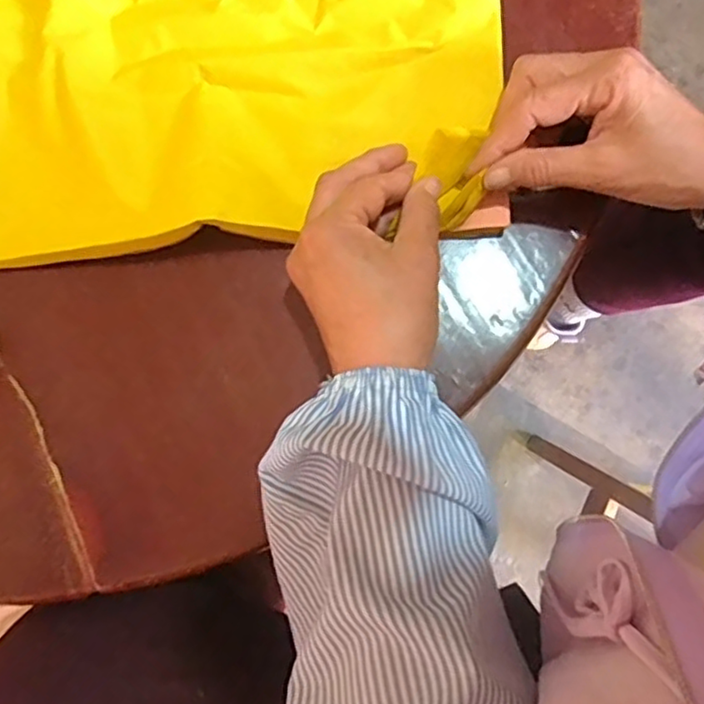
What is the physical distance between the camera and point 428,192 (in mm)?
350

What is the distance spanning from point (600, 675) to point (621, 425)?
68.4 centimetres

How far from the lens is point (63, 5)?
378 millimetres

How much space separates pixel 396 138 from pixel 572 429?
23.50 inches

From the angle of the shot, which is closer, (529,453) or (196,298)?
(196,298)

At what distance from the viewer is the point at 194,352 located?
0.394 meters

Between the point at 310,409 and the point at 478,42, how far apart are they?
0.238 meters

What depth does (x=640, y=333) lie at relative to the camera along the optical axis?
2.841 feet

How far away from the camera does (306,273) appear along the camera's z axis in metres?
0.325

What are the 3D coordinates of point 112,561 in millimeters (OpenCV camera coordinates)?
(-133, 114, 388)

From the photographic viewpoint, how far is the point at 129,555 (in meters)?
0.386

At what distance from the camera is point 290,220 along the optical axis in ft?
1.218

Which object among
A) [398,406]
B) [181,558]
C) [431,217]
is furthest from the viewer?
[181,558]

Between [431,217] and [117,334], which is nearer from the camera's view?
[431,217]

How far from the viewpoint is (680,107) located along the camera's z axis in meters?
0.314

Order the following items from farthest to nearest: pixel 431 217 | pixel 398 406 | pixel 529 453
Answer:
1. pixel 529 453
2. pixel 431 217
3. pixel 398 406

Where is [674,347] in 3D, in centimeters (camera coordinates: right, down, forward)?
(42.7, -0.7, 85.8)

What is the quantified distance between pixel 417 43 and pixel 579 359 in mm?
594

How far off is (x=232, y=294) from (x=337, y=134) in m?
0.115

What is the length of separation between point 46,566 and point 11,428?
0.263ft

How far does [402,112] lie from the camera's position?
383 millimetres

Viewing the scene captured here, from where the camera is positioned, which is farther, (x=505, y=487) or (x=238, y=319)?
(x=505, y=487)

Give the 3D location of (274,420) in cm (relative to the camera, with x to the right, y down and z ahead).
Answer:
(-4.4, 3.8, 38.6)
